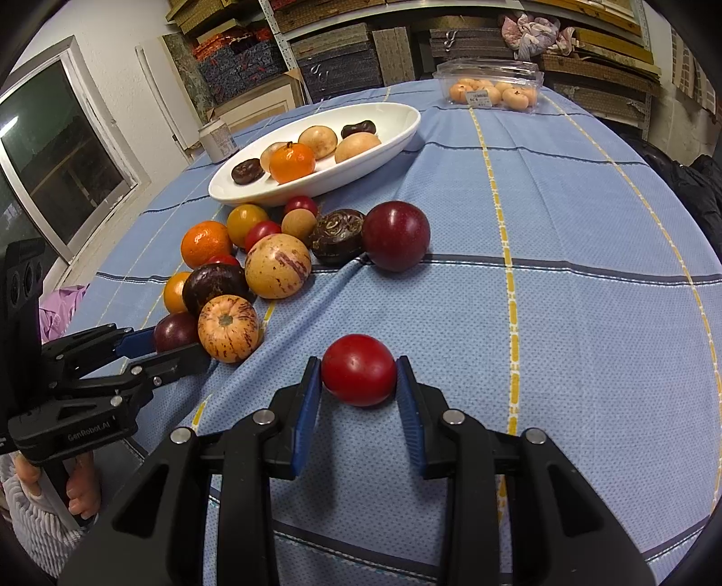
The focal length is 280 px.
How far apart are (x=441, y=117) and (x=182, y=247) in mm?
360

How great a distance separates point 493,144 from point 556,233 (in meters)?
0.153

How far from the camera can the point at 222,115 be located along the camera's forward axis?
3.993ft

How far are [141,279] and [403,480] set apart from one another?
360 millimetres

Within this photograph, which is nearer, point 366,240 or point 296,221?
point 366,240

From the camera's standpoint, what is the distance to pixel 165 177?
1.162 m

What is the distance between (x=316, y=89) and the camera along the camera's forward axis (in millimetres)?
1138

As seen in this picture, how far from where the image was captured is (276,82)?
1064mm

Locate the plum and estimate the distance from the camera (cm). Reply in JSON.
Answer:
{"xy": [174, 331], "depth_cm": 14.4}

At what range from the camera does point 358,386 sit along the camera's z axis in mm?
104

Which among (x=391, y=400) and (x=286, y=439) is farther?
(x=391, y=400)

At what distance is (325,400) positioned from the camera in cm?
13.1

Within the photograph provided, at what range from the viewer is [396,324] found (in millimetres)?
146

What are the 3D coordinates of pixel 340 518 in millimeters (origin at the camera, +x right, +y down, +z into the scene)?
(-7, 96, 91)

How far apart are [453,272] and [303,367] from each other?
4.00 inches

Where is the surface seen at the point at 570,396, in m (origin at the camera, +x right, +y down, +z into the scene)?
(0.098, 0.046, 0.093)

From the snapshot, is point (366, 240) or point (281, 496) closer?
point (281, 496)

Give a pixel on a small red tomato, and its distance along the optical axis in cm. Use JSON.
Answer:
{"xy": [359, 370], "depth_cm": 10.5}

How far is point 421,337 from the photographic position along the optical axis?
5.42 inches
